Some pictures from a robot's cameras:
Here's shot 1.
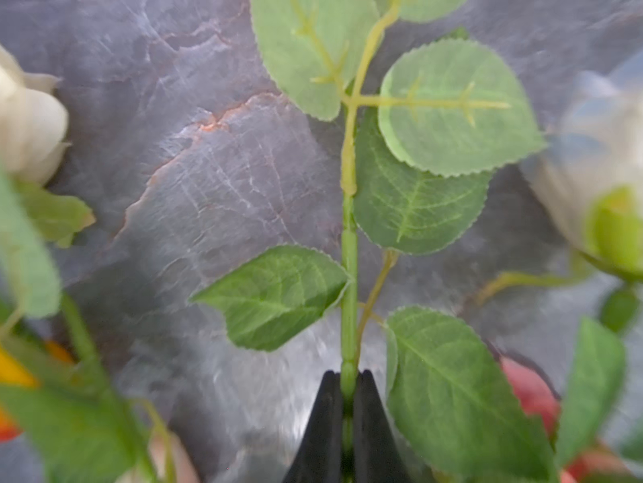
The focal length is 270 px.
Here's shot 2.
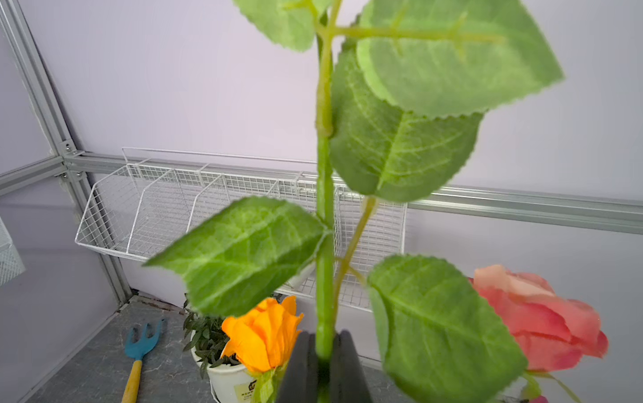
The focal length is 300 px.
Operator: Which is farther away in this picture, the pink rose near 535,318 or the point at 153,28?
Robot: point at 153,28
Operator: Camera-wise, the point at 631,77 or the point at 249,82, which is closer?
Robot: point at 631,77
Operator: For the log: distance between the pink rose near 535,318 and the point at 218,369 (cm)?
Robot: 48.2
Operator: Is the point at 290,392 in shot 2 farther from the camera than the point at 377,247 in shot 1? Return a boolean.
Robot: false
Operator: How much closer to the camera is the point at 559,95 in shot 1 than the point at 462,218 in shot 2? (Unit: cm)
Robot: 36.1
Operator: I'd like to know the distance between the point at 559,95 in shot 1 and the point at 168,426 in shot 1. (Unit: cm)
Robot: 22.4
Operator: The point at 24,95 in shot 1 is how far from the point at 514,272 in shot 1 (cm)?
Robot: 20.6
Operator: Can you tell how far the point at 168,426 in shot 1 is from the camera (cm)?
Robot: 14.1
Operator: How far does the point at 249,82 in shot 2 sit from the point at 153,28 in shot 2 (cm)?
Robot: 19.1
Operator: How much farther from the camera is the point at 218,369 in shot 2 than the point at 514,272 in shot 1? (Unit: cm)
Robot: 39.7
